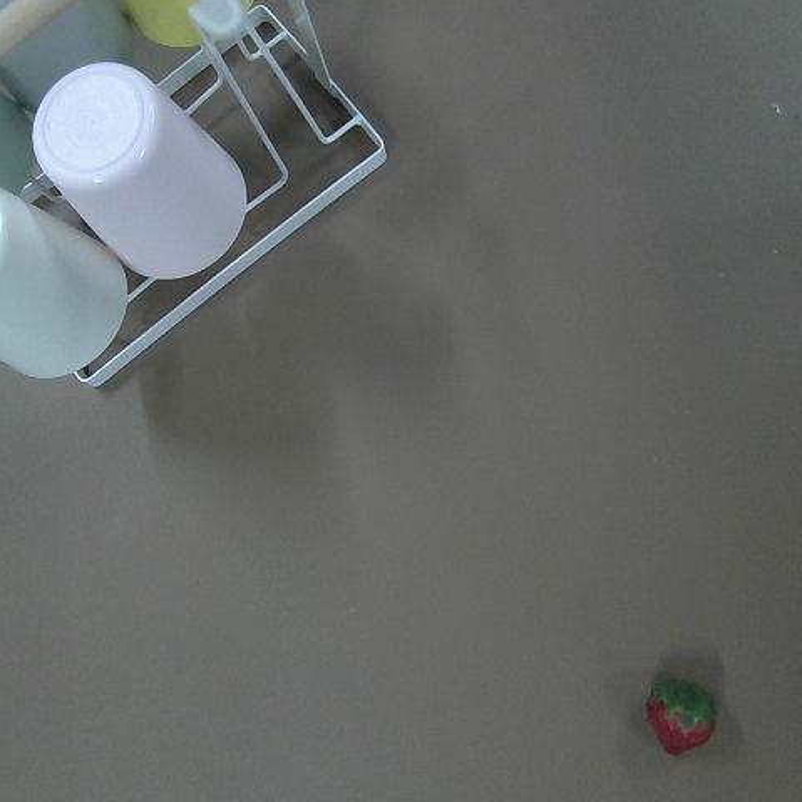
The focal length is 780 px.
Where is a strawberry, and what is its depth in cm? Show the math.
Location: (682, 715)
Endpoints: (648, 716), (715, 716)
Apparent span = 715 - 648 = 67 px
Real span: about 3.0 cm
Distance from the camera = focal length * real span / apparent span = 780 * 3.0 / 67 = 34.9 cm
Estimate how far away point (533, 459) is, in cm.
42.4
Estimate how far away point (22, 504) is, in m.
0.457
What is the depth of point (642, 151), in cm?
44.9
